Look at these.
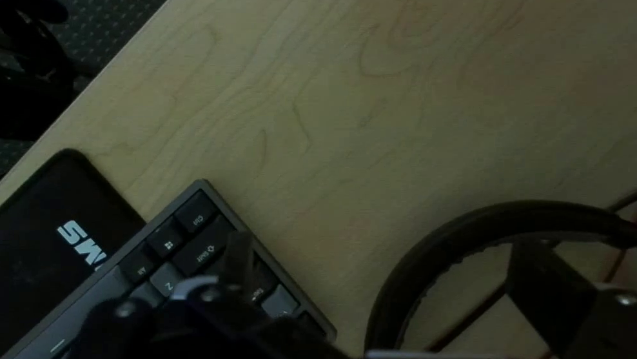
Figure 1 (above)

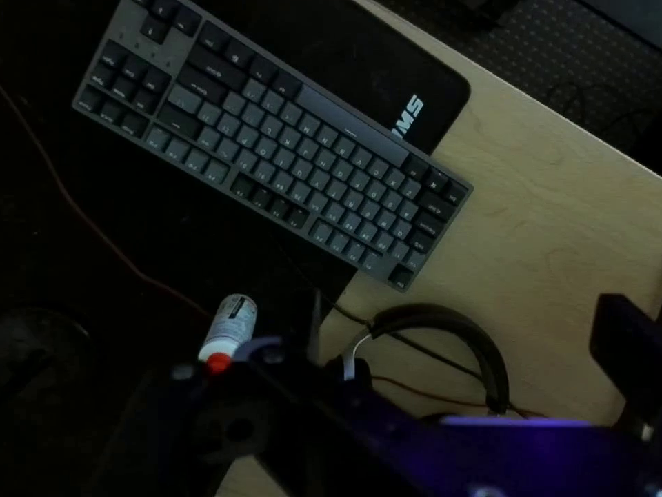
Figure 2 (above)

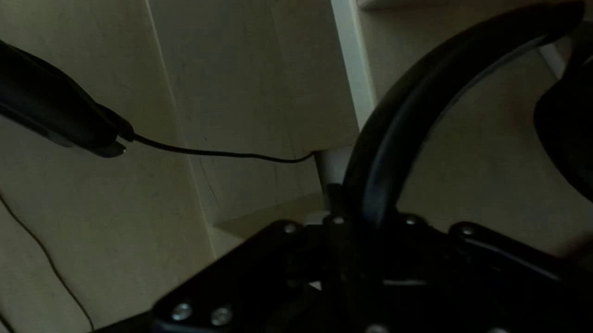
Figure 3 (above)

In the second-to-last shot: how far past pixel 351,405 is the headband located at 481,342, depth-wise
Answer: 44 centimeters
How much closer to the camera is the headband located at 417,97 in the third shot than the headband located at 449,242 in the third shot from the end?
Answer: 15 centimeters
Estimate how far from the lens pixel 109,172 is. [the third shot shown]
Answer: 55 centimeters
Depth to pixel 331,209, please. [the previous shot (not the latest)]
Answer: 49 centimeters
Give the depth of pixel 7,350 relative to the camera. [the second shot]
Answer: 57 centimeters
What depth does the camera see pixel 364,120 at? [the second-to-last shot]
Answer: 48 centimeters
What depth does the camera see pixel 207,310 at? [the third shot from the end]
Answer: 11 centimeters
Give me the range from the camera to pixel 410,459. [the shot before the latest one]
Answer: 7 centimeters
